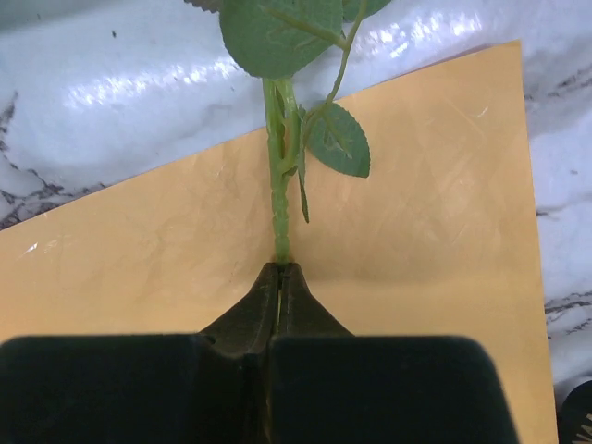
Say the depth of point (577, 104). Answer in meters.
It's 0.12 meters away.

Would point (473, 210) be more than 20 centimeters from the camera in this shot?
Nope

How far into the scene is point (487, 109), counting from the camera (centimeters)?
Approximately 12 centimeters.

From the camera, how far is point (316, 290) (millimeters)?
I'd say 152 millimeters.

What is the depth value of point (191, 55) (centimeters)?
About 12 centimeters from the camera.

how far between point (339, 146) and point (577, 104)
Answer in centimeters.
Approximately 8 centimeters.

